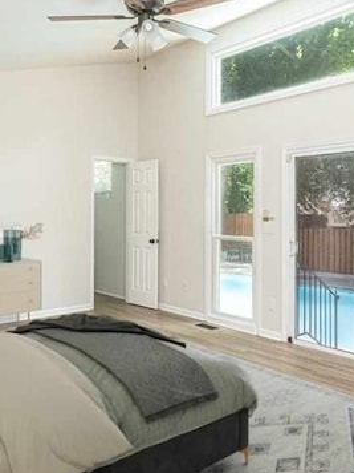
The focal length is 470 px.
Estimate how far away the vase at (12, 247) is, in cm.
550.4
